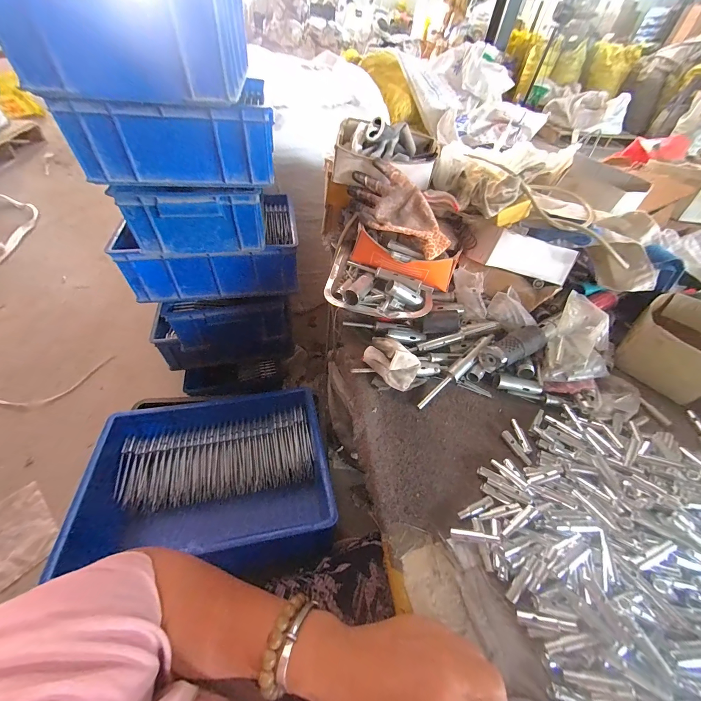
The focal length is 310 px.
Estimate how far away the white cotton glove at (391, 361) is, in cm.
46.7
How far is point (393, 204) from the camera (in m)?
0.47
